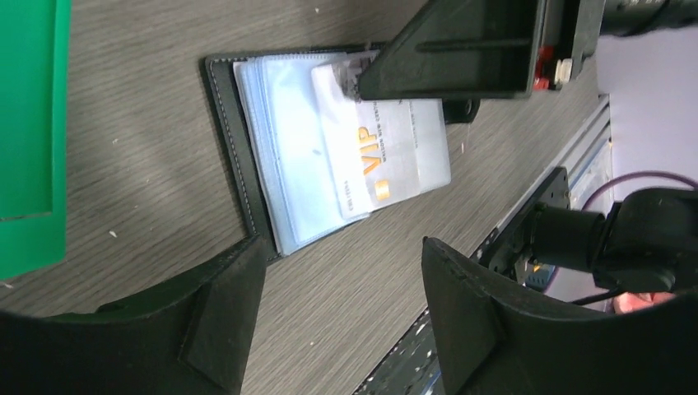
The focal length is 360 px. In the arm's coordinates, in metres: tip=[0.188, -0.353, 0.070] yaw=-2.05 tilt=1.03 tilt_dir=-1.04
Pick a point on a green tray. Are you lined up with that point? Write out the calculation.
Green tray: at (34, 20)
Spot straight below the gripper: (285, 230)
Gap right in the image ≈ -0.095 m
Gap up in the image ≈ 0.069 m
Image right, in the arm's axes = (cos(yaw), sin(yaw)) = (cos(-2.05), sin(-2.05)) = (-0.461, -0.887)
Image up, in the arm's axes = (-sin(yaw), cos(yaw)) = (0.887, -0.461)
Move = gap right · image right + gap up · image up = -0.095 · (-0.461, -0.887) + 0.069 · (0.887, -0.461) = (0.105, 0.052) m
New position = tip + move = (0.188, -0.353) + (0.105, 0.052) = (0.293, -0.301) m
Length of the move = √(0.105² + 0.052²) = 0.117 m
Lined up (within 0.02 m)? 0.117 ≥ 0.02, so no
